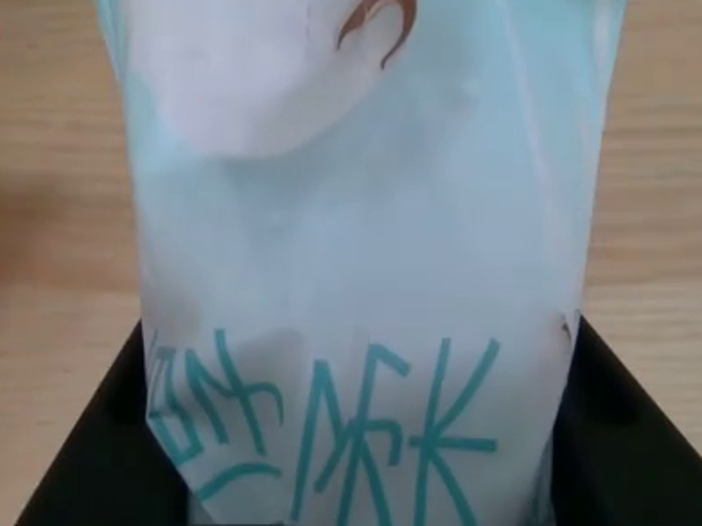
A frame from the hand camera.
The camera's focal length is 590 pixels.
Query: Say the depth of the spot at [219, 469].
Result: Approx. 7.4 cm
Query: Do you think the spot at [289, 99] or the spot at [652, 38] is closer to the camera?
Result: The spot at [289, 99]
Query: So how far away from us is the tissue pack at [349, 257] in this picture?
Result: Approx. 6.9 cm
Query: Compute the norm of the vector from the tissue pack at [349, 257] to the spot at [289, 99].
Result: Approx. 1.9 cm
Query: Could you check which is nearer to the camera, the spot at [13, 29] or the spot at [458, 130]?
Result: The spot at [458, 130]
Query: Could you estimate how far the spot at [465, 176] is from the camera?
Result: Approx. 7.0 cm
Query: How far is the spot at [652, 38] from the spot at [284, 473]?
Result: Approx. 22.8 cm
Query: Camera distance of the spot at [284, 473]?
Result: Approx. 7.3 cm
